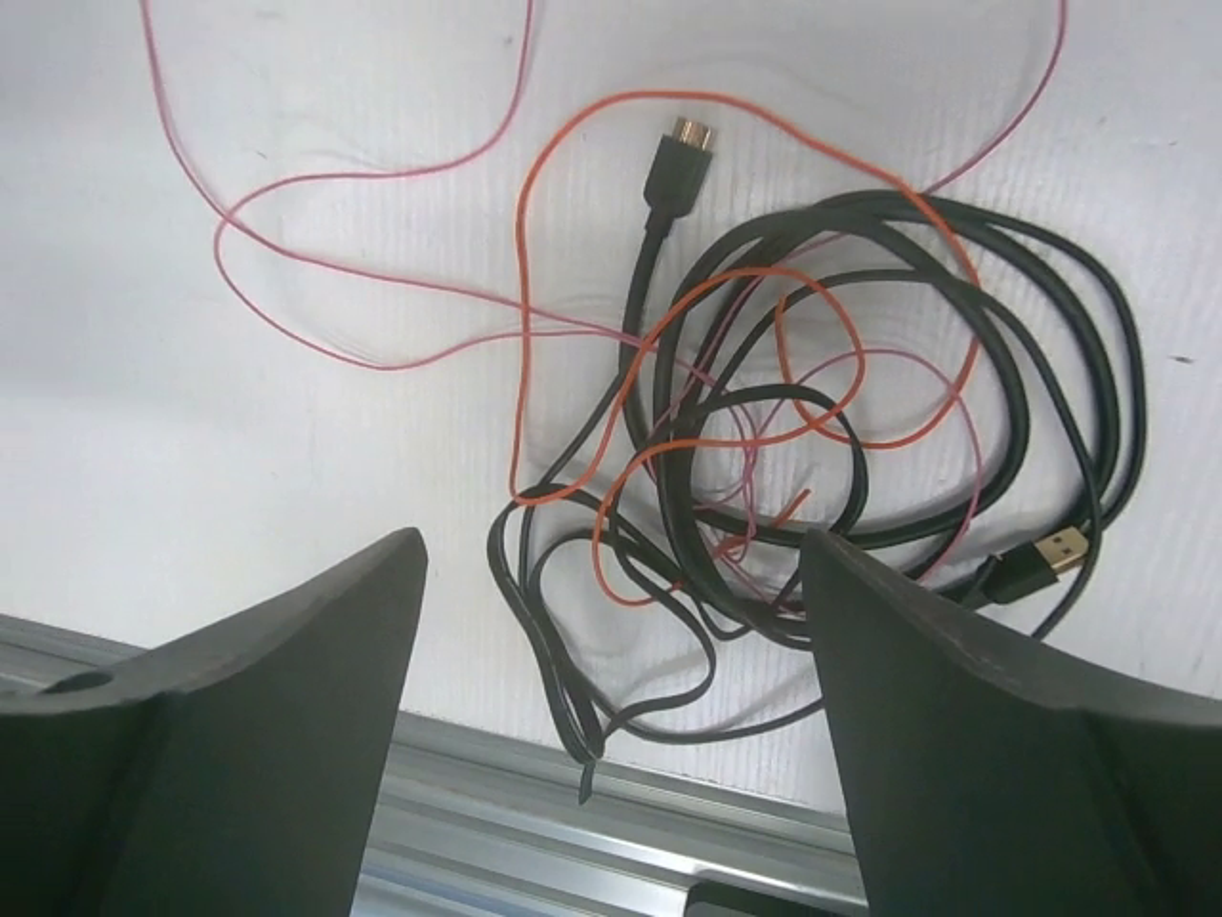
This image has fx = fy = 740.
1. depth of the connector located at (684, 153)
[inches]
The distance from the camera to the connector located at (684, 153) is 8.7 in.
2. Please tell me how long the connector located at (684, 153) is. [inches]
Based on the photo, the length of the connector located at (684, 153) is estimated at 1.2 in.
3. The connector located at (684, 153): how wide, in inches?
Measured across, the connector located at (684, 153) comes to 0.6 in.
